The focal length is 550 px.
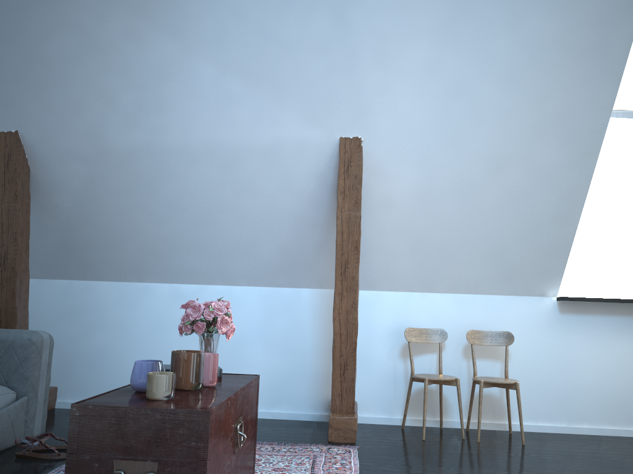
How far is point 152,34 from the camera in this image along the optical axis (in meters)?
3.15

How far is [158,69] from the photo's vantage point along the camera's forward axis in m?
3.26

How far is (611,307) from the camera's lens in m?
3.95

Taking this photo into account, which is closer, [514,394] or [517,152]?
[517,152]

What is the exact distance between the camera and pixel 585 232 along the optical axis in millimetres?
18900

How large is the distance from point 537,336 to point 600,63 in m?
1.90

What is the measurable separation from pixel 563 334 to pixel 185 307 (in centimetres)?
287

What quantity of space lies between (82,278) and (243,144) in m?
1.74

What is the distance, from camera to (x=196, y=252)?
3.97 metres

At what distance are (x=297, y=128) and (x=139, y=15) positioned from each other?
43.2 inches

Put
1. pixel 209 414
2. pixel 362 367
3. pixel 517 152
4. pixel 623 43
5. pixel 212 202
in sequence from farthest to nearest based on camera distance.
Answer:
pixel 362 367
pixel 212 202
pixel 517 152
pixel 623 43
pixel 209 414

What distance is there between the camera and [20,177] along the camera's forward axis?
141 inches

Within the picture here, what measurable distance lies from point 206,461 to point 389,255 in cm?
248

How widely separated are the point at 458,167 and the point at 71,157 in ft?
8.28

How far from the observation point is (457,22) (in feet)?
9.85

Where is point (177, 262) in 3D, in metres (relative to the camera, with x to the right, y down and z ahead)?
(-1.03, 0.19, 4.04)

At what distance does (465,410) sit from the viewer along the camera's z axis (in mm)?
3906

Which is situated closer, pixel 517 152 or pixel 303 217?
pixel 517 152

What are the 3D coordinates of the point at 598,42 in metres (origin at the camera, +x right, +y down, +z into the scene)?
(1.55, -1.07, 3.01)

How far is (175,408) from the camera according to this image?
1621mm

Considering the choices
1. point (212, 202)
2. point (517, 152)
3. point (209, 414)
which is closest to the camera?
point (209, 414)

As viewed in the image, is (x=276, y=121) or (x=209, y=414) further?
(x=276, y=121)

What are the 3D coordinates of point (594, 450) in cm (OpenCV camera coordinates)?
(172, 132, 338)
